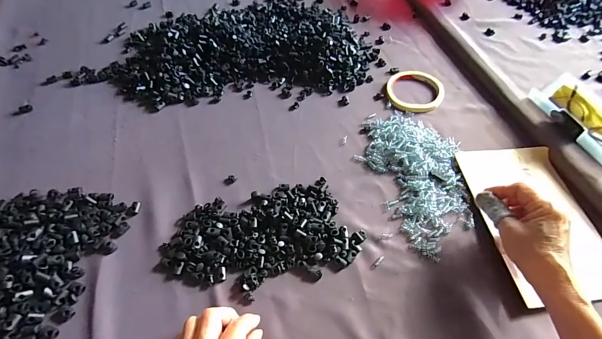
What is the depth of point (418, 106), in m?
0.52
